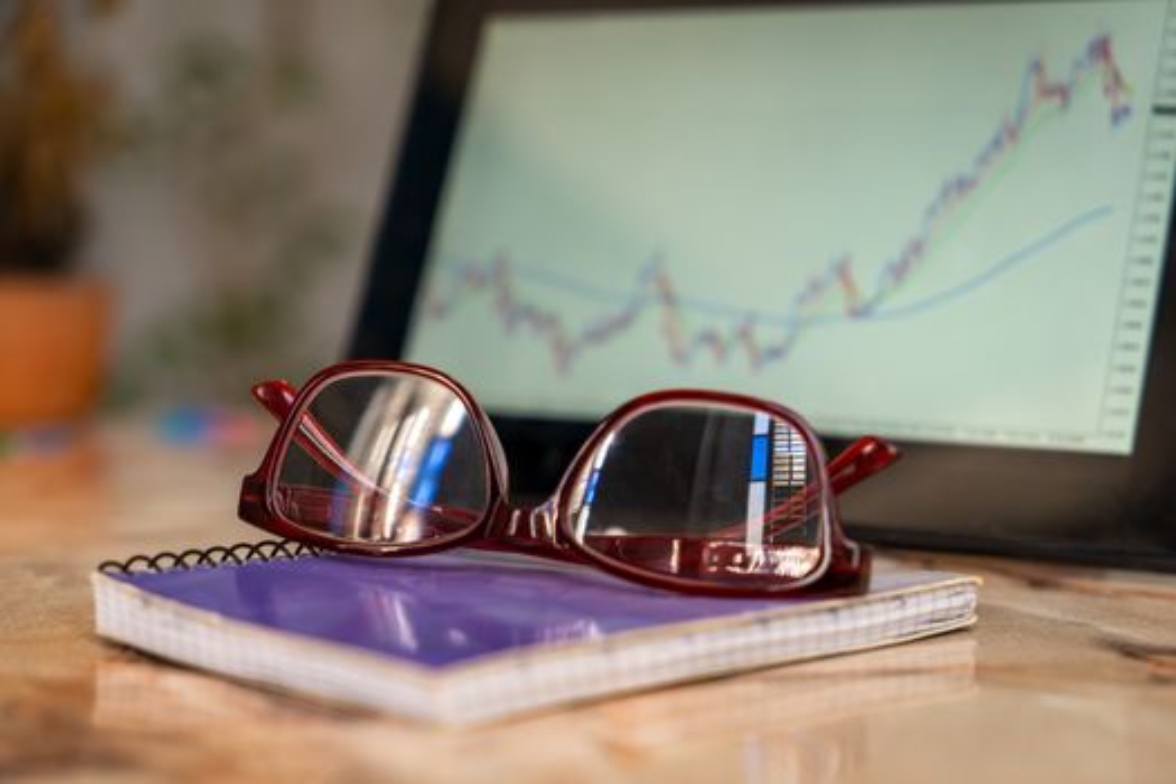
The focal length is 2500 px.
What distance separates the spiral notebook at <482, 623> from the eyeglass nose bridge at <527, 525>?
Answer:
6.9 centimetres
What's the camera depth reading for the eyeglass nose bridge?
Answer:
I'd say 58.7 centimetres.
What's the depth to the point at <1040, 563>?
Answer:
It's 69.8 centimetres away.
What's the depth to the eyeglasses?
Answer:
Estimated at 57.8 centimetres.
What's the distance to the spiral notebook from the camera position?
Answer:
About 52.1 centimetres from the camera.
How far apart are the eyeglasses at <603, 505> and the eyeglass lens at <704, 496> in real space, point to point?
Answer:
Somewhere around 2.4 centimetres.
